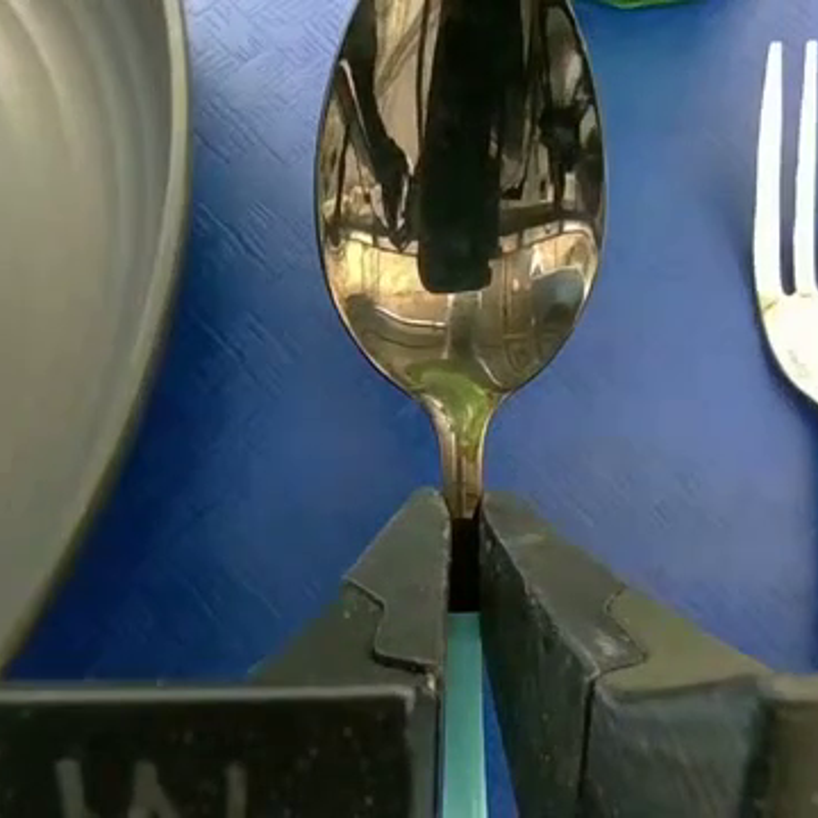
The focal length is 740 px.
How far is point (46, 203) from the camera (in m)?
0.161
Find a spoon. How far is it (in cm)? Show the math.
Location: (460, 148)
Edges: (323, 260), (596, 260)
Size in pixels = 596 - 323 = 273 px
Real size ~ 4.0 cm
Distance from the camera = focal length * real size / size in pixels = 740 * 4.0 / 273 = 10.8 cm
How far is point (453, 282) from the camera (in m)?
0.108
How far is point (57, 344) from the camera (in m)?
0.153
